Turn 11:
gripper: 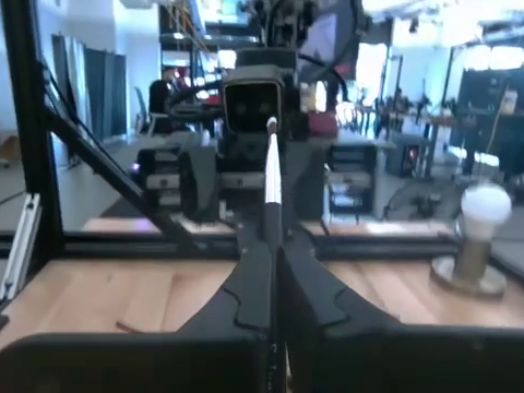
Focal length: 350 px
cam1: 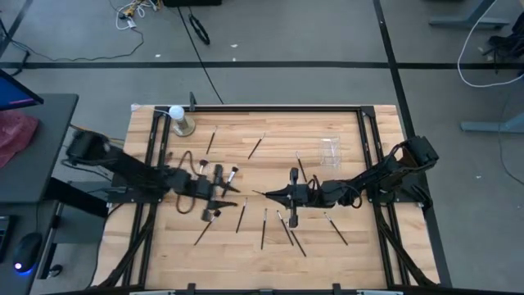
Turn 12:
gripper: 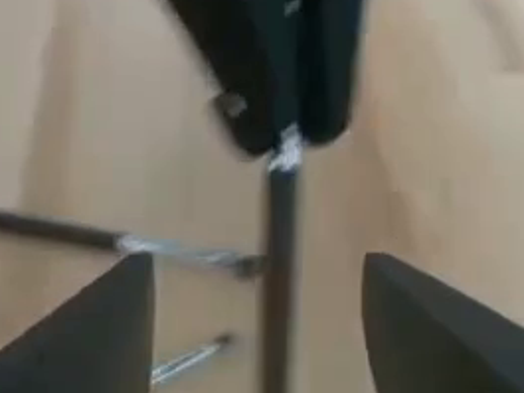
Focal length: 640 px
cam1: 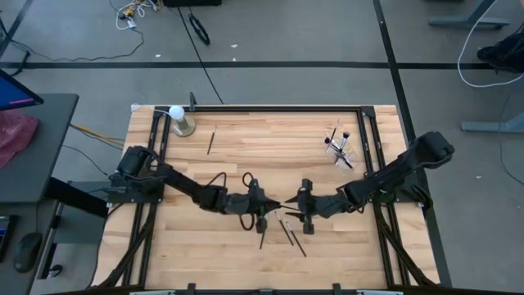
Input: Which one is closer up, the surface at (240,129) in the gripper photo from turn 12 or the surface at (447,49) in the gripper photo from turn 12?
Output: The surface at (240,129) in the gripper photo from turn 12
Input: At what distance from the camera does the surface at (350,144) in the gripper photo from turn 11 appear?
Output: About 0.27 m
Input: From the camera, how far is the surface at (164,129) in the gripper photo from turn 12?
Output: About 0.25 m
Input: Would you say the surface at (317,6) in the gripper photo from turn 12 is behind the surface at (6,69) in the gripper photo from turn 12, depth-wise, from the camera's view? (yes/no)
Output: No
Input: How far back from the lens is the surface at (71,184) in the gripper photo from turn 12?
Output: About 0.23 m
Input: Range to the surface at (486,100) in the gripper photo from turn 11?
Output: About 4.01 m
